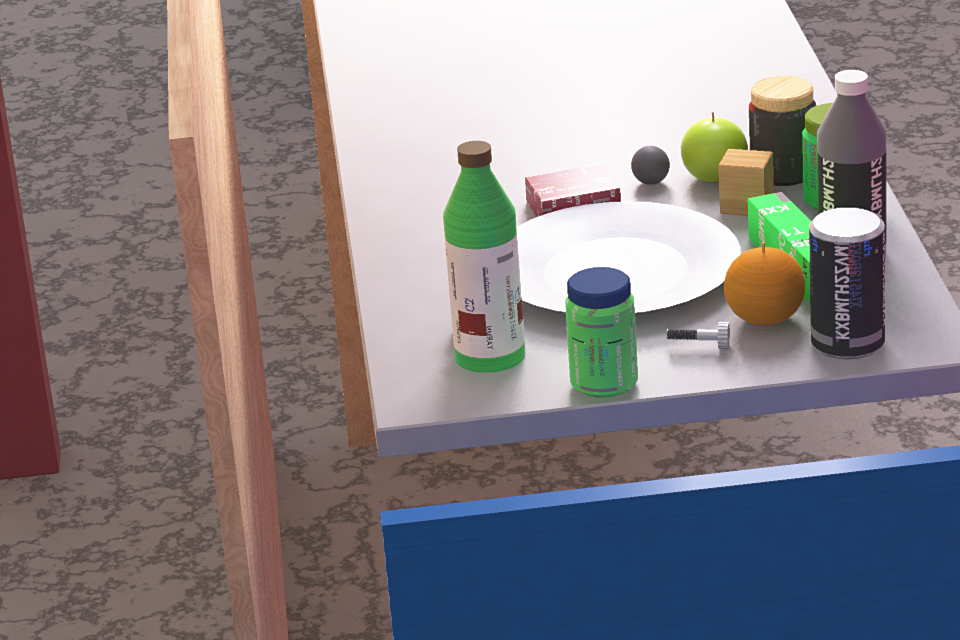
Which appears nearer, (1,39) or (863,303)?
(863,303)

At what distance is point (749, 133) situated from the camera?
9.269 ft

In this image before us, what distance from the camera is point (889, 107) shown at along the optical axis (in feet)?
17.264

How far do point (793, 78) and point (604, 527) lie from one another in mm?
868

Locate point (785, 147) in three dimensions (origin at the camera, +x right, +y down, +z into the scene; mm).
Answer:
(305, -172, 2798)

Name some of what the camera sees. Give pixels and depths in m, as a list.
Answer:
- box (570,189): 2.785 m
- bottle (852,151): 2.592 m

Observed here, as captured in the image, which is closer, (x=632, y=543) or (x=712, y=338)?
(x=632, y=543)

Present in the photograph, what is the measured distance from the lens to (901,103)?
5.275 metres

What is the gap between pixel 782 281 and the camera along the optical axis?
2524mm

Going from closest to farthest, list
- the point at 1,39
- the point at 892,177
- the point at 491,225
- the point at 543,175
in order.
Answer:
the point at 491,225 < the point at 543,175 < the point at 892,177 < the point at 1,39

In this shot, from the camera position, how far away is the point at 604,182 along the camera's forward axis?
279.4cm

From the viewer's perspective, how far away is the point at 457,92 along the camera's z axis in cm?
309.7

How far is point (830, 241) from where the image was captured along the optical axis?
244.2cm

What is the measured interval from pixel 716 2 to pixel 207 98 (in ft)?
2.421

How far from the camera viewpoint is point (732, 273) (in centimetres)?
254.1

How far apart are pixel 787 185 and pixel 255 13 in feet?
10.642

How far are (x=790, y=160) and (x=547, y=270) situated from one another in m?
0.296

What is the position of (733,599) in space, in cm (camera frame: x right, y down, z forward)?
(19.2, 21.2, 212.4)
